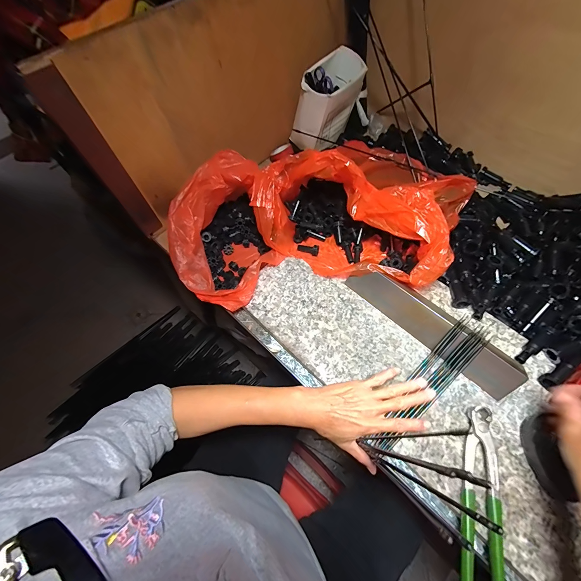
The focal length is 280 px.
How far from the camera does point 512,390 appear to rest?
0.37m

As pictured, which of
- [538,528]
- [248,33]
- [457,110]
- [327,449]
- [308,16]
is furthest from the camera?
[327,449]

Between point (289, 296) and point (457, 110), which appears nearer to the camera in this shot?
point (289, 296)

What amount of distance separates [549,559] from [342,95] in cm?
73.1

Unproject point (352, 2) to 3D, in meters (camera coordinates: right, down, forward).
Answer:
(0.124, -0.573, 0.555)

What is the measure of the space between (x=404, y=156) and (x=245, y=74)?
328 mm

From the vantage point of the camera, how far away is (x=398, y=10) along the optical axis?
1.740 feet

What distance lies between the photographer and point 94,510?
21.8cm

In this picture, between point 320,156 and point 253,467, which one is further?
point 253,467

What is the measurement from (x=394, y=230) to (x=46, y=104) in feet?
1.67

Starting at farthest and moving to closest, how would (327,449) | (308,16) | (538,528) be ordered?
(327,449)
(308,16)
(538,528)

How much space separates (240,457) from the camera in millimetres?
558

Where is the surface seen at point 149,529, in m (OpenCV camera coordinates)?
(-0.108, 0.183, 0.214)

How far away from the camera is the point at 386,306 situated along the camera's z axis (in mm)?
444

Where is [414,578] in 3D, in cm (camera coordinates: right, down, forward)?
(38.1, 88.3, 85.5)

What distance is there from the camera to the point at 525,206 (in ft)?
1.80

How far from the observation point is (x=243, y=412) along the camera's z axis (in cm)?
35.9

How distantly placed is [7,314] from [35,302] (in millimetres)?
120

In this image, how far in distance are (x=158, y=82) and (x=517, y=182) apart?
2.219 ft

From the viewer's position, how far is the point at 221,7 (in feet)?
1.33

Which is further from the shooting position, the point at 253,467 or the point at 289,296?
the point at 253,467

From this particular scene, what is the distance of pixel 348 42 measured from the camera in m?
0.61

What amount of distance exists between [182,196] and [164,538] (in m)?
0.44
